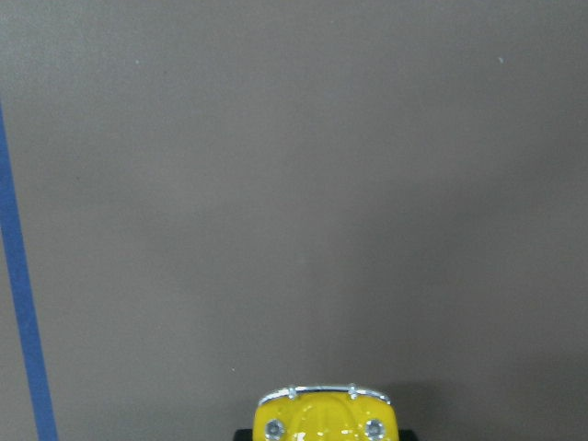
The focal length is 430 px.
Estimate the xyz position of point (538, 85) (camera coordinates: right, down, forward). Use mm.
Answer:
(110, -61, 192)

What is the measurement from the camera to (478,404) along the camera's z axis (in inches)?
8.10

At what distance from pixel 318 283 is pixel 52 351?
13.8 centimetres

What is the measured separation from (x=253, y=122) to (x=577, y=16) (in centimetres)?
15.2

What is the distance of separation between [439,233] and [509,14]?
0.102m

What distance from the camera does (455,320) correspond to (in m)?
0.203

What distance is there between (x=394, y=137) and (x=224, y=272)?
102 millimetres

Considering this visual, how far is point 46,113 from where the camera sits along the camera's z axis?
20.3cm

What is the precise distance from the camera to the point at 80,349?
213mm

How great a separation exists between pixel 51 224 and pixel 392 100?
0.173m

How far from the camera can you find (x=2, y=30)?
0.201 metres

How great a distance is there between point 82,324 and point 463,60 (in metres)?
0.220

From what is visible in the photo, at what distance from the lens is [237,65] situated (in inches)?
7.76

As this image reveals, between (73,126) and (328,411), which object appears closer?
(328,411)

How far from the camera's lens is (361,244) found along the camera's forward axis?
0.662 feet

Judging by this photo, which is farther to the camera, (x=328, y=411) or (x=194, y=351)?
(x=194, y=351)

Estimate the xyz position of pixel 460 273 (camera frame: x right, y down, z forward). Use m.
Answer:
(0.078, 0.025, 0.201)

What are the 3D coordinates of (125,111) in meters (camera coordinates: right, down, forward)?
(-0.079, -0.051, 0.201)

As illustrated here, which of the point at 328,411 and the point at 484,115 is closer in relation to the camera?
the point at 328,411

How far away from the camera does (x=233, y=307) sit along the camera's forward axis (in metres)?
0.207

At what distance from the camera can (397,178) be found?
198 mm
